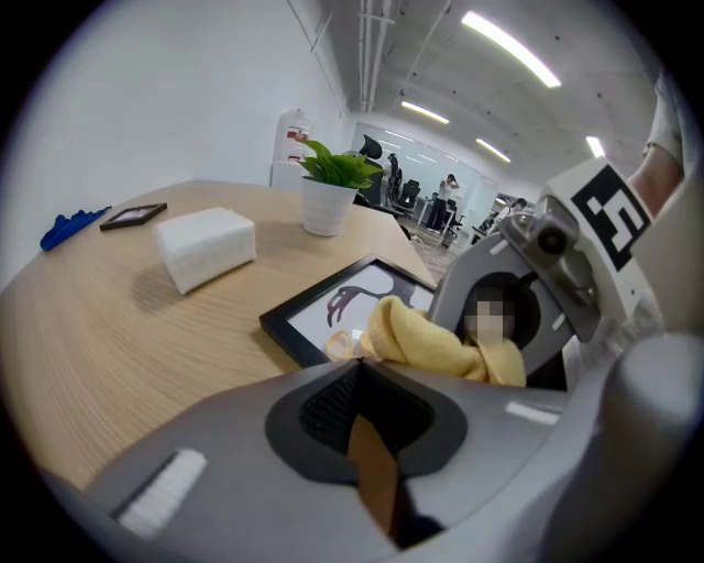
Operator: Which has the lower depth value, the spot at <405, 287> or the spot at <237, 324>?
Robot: the spot at <237, 324>
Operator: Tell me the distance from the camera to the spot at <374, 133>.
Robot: Estimated at 12 feet.
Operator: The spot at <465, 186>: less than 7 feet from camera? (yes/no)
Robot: No
